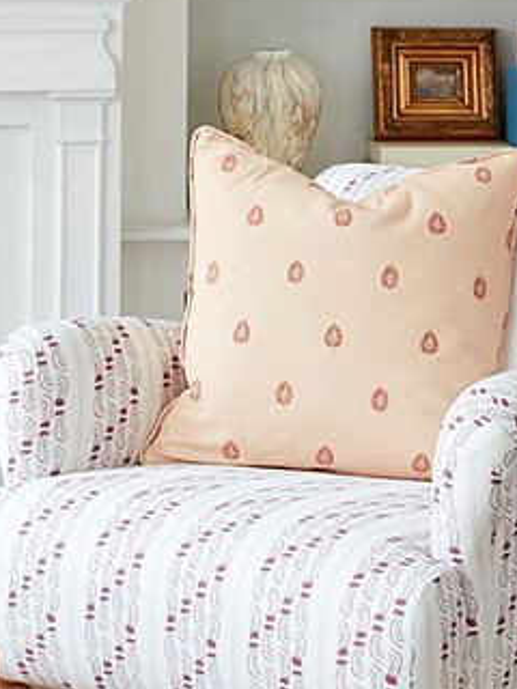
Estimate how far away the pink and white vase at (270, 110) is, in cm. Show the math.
Edges: (287, 49), (287, 166)
Physical span ≈ 20.9 cm
Span in the image = 166 - 49 = 117 px
Focal length ≈ 2340 px
Depth = focal length · physical span / span in the image = 2340 · 20.9 / 117 = 418.0 cm
